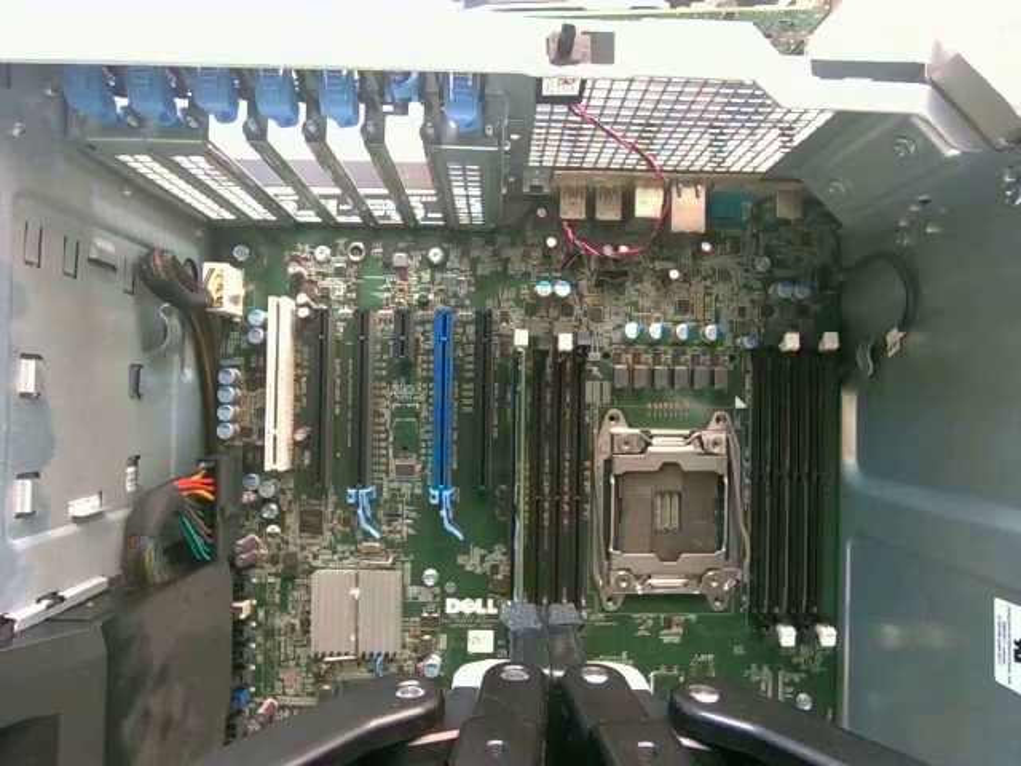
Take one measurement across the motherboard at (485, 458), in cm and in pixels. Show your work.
Actual size ~ 30.7 cm
Endpoints: (243, 458), (833, 458)
Size in pixels = 833 - 243 = 590 px
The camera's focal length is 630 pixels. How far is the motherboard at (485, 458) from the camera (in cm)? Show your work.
Depth = focal length * actual size / size in pixels = 630 * 30.7 / 590 = 32.8 cm
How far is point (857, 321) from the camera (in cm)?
31.8
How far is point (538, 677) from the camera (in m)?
0.097
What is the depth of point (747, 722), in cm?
8.3
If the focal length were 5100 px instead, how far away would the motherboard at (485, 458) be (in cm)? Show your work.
Depth = focal length * actual size / size in pixels = 5100 * 30.7 / 590 = 265.4 cm
